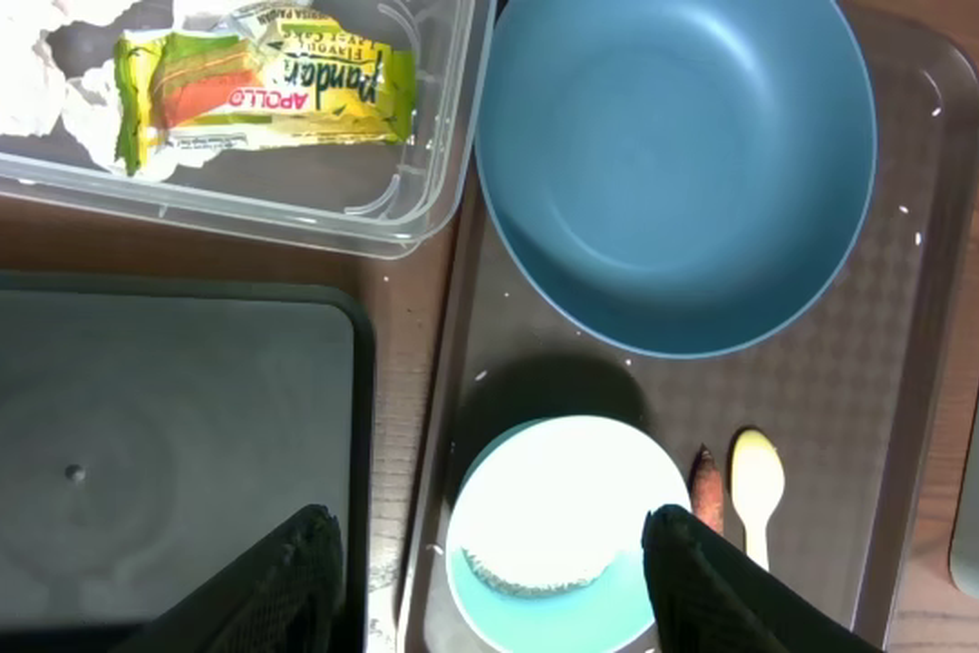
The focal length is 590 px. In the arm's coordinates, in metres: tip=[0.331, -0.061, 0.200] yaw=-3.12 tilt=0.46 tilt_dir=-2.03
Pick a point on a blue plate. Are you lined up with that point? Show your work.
Blue plate: at (675, 127)
Going straight down, the gripper lands at: (394, 373)
Offset right in the picture: about 0.149 m
Offset up in the picture: about 0.132 m
Picture right, in the arm's axes = (cos(yaw), sin(yaw)) = (cos(-3.12), sin(-3.12)) = (-1.000, -0.022)
Picture up, in the arm's axes = (-sin(yaw), cos(yaw)) = (0.022, -1.000)
Move = offset right * picture right + offset up * picture up = 0.149 * (-1.000, -0.022) + 0.132 * (0.022, -1.000) = (-0.146, -0.135) m
Target = tip + move = (0.331, -0.061) + (-0.146, -0.135) = (0.185, -0.196) m
Distance to move = sqrt((-0.146)^2 + (-0.135)^2) = 0.199 m
Lined up (within 0.02 m)? 0.199 >= 0.02, so no
